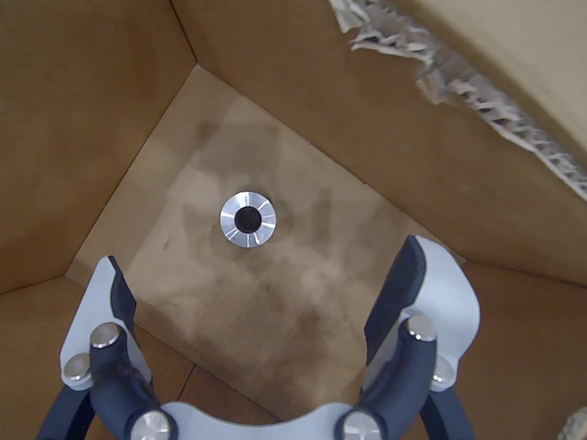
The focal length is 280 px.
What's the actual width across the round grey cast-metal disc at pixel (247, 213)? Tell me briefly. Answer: 1.5 in or so.
